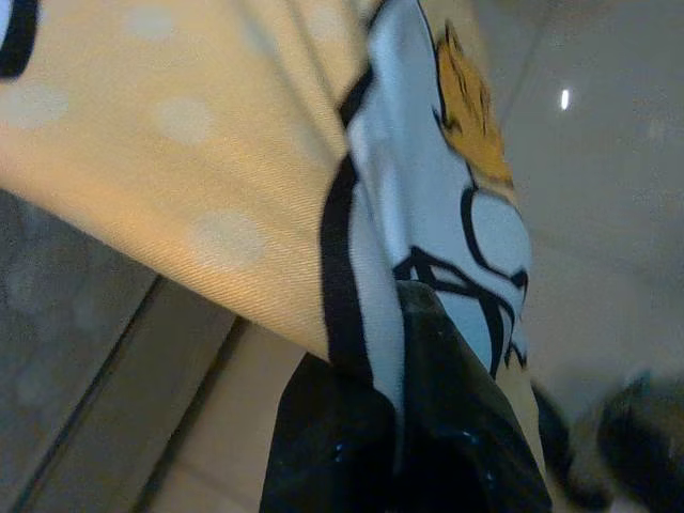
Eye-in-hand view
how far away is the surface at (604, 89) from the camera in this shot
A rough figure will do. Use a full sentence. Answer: From where the picture was taken, the surface at (604, 89) is about 0.85 metres away.
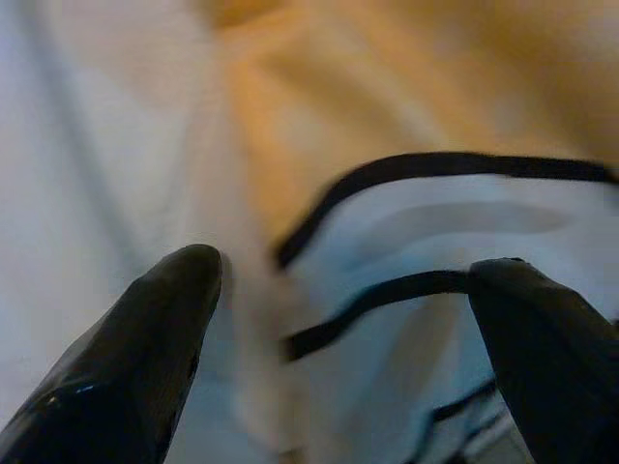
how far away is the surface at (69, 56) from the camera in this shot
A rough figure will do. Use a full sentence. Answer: From where the picture was taken, the surface at (69, 56) is about 0.09 metres away.
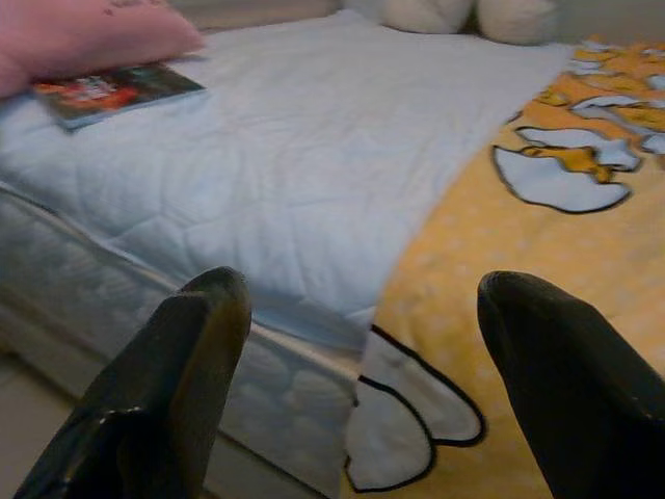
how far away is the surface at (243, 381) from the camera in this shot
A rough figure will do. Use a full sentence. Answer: From where the picture was taken, the surface at (243, 381) is about 0.40 metres away.
